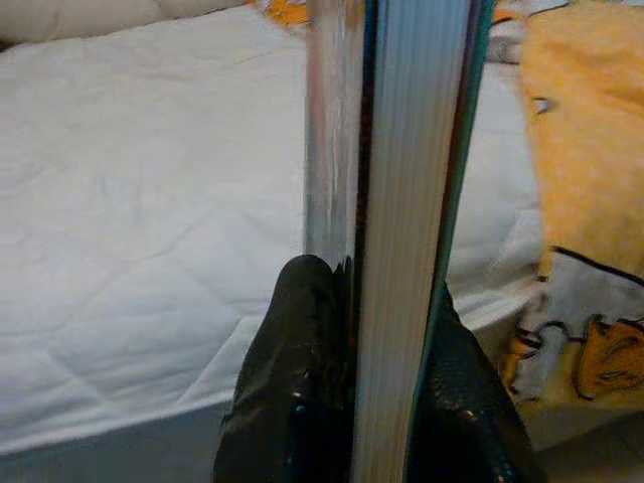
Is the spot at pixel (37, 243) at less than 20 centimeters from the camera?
No.
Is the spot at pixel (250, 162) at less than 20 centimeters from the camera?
No.
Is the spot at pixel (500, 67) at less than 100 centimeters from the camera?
Yes.
